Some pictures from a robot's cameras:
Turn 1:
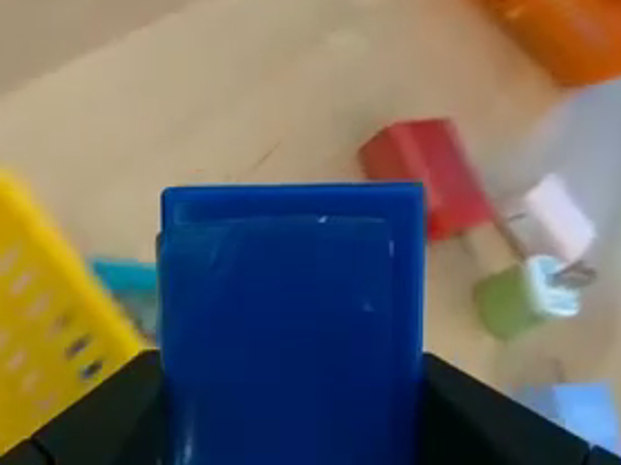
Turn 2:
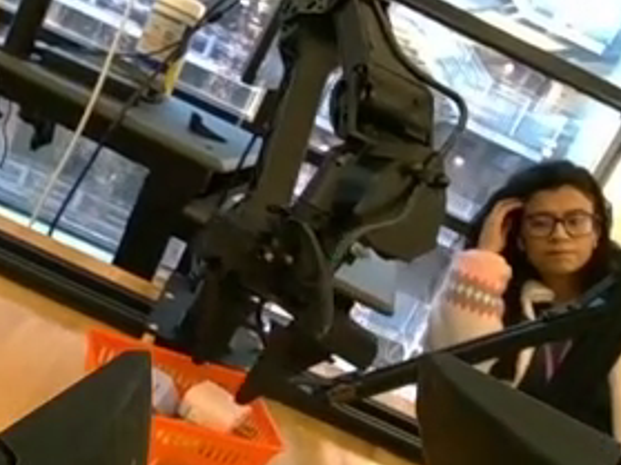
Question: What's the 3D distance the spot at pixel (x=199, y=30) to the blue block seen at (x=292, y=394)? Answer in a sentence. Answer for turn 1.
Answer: That's roughly 26.2 cm.

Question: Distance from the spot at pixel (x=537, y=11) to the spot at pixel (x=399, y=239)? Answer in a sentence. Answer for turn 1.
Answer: I get 46.4 cm.

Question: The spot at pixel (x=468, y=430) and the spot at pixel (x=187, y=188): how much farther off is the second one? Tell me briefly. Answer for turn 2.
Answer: Looks like 105.0 cm.

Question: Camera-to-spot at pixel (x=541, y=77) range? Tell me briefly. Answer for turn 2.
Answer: Maybe 352.1 cm.

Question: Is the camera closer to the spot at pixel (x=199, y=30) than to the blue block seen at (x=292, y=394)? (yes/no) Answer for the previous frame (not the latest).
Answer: No

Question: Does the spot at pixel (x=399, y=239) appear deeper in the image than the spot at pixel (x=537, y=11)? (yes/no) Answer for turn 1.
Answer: No

